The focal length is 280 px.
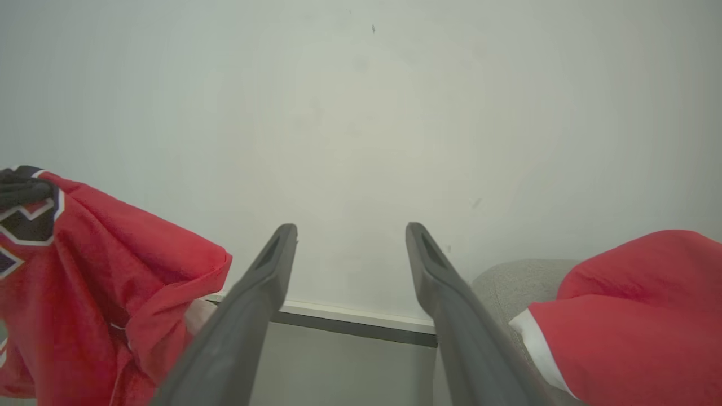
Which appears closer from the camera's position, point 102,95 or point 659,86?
point 659,86

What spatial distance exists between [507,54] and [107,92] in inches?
25.69

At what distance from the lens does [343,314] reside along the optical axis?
57.8 cm

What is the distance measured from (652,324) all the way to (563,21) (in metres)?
0.37

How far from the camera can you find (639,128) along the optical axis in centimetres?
36.3

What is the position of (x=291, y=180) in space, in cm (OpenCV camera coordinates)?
(-12.2, -7.6, 48.2)

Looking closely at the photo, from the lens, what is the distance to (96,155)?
20.71 inches

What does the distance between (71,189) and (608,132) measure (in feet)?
1.91

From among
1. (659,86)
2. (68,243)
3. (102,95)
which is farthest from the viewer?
(102,95)

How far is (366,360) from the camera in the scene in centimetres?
55.6

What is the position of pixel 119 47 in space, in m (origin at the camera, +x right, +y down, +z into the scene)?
(-0.399, -0.291, 0.429)

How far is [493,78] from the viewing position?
1.209 ft

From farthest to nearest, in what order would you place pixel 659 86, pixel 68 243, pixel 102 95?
pixel 102 95 → pixel 659 86 → pixel 68 243

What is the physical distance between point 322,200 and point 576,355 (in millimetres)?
400

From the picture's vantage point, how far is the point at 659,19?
12.07 inches

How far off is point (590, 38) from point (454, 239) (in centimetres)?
32.5

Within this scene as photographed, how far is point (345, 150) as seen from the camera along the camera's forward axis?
444 millimetres

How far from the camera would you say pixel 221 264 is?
0.22 metres

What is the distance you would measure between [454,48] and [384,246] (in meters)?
0.32

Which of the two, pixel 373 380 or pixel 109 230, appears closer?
pixel 109 230

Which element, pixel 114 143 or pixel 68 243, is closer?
pixel 68 243

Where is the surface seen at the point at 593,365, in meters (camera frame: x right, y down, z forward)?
(0.139, 0.084, 0.159)

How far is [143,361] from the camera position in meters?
0.19
